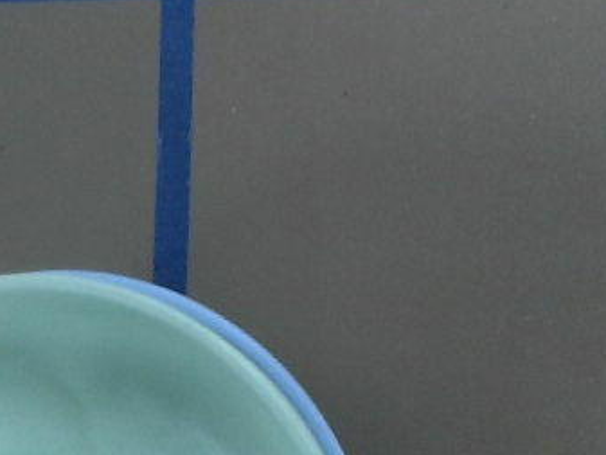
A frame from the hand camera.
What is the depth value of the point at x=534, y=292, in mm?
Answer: 220 millimetres
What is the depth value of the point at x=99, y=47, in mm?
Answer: 238 millimetres
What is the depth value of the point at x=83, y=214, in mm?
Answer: 238 millimetres
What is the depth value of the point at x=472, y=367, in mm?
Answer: 223 millimetres
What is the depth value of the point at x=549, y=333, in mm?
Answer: 220 millimetres
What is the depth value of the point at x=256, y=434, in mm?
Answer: 204 millimetres
